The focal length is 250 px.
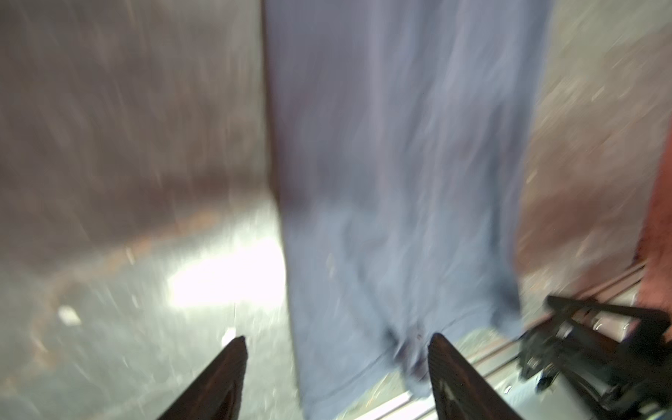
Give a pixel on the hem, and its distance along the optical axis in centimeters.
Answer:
(369,352), 21.7 centimeters

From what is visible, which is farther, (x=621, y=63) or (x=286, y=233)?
(x=621, y=63)

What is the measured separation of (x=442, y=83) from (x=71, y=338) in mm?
266

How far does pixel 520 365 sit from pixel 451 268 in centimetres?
24.6

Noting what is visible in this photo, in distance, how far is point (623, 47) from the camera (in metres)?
0.301

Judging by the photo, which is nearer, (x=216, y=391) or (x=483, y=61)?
(x=216, y=391)

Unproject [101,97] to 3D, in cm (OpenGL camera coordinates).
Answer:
(-10.8, 4.9, -11.5)

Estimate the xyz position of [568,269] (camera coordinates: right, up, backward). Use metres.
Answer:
(0.344, -0.082, -0.365)

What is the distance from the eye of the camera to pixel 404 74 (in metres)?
0.168

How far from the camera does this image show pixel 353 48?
15.2 cm

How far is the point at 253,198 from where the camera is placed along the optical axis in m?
0.153

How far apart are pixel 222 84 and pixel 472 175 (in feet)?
0.670

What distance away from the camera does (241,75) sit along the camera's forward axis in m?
0.136

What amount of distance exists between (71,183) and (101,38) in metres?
0.063

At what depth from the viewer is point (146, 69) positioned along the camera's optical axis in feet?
0.391

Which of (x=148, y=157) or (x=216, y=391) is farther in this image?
(x=148, y=157)

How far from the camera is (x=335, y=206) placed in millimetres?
173

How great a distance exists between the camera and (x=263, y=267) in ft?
0.538
